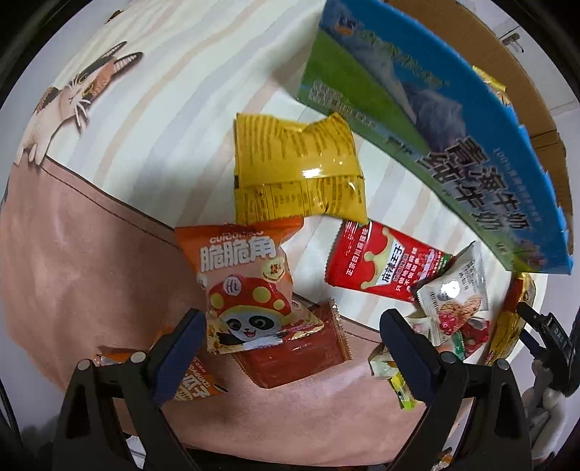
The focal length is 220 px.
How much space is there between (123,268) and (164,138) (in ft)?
0.427

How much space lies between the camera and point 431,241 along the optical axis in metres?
0.214

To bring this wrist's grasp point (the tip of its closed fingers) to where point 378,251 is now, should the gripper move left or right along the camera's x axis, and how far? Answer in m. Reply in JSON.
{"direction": "right", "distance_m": 0.080}

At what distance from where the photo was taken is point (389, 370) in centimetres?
21.6

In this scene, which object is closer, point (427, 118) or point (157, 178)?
point (427, 118)

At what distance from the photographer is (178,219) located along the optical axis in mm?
176

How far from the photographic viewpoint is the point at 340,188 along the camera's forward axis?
17.6cm

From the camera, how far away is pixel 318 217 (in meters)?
0.195

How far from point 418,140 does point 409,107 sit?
0.121 ft

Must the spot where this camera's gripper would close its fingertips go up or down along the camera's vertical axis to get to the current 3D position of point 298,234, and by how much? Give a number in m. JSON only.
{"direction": "up", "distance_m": 0.044}

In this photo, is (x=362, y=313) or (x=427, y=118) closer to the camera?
(x=427, y=118)

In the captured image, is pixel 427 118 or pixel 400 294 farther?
pixel 400 294

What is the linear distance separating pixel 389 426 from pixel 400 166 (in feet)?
1.196

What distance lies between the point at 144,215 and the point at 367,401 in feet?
1.091

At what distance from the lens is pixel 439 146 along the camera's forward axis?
139 millimetres

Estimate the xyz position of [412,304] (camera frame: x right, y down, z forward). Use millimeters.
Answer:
(133, 65, 215)

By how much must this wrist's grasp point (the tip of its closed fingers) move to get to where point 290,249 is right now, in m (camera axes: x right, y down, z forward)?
(-0.001, -0.031, 0.065)

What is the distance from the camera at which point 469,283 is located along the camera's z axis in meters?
0.184

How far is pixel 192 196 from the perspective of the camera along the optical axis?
0.581 feet

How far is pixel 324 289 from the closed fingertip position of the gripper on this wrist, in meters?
0.079

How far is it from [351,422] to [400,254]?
9.12 inches

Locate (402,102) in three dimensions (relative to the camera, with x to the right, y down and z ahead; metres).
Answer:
(0.079, -0.103, 0.122)

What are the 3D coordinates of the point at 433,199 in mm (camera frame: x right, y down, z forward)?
(159, -52, 211)

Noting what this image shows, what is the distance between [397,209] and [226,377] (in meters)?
0.245

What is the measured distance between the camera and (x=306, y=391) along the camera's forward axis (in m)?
0.208
